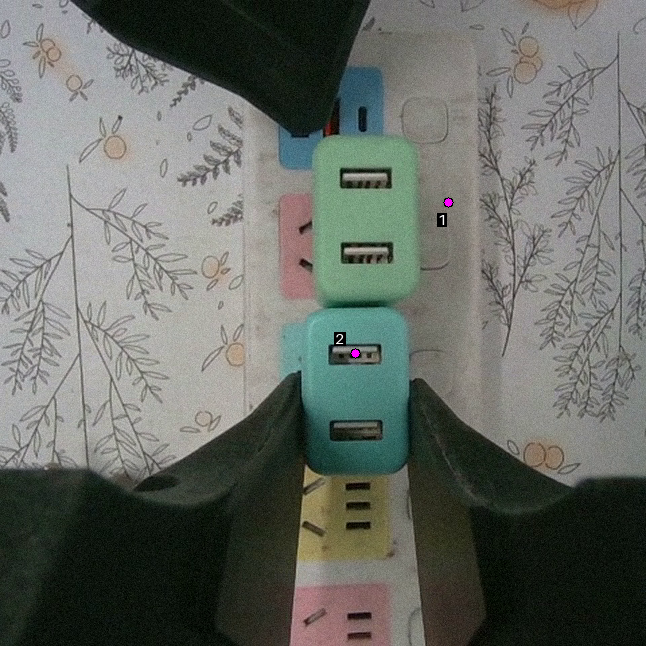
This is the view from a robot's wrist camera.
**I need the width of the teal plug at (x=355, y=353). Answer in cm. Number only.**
2.5

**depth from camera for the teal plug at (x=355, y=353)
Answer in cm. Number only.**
12.7

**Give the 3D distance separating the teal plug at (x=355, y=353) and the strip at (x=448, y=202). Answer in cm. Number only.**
7.3

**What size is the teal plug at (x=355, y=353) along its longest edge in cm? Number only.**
3.9

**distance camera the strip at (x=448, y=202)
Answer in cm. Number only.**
17.4

